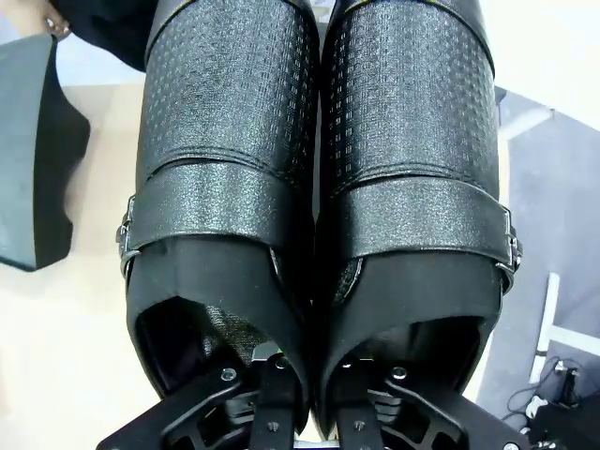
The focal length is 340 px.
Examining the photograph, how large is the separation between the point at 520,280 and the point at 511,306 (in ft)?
0.35

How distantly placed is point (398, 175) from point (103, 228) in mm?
346

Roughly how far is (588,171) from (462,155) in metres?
1.71

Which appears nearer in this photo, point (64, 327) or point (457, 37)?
point (457, 37)

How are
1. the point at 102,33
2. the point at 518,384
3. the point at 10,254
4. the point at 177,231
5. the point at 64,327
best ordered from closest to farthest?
the point at 177,231
the point at 10,254
the point at 64,327
the point at 102,33
the point at 518,384

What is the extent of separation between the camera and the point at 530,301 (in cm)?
115.2

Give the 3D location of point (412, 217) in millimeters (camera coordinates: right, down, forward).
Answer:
(33, -4, 97)

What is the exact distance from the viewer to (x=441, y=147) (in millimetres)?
104

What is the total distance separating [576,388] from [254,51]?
1.73m

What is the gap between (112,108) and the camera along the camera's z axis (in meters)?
0.35

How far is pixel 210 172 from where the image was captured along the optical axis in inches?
4.09

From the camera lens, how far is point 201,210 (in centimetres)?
10.0

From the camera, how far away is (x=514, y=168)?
1171 mm

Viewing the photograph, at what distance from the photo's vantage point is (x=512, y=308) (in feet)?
3.79

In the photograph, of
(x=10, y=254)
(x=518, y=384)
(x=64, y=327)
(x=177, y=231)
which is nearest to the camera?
(x=177, y=231)

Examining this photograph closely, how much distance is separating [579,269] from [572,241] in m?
0.14

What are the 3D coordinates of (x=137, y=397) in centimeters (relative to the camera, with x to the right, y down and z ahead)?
(-18.7, 18.9, 32.7)

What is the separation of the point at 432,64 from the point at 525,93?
375 millimetres

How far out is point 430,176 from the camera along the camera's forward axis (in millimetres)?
101

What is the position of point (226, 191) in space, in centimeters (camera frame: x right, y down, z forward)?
(-2.3, -1.2, 10.2)

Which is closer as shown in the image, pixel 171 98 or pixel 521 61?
pixel 171 98

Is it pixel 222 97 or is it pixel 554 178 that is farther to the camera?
pixel 554 178

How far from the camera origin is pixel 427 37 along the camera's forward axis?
0.11 metres
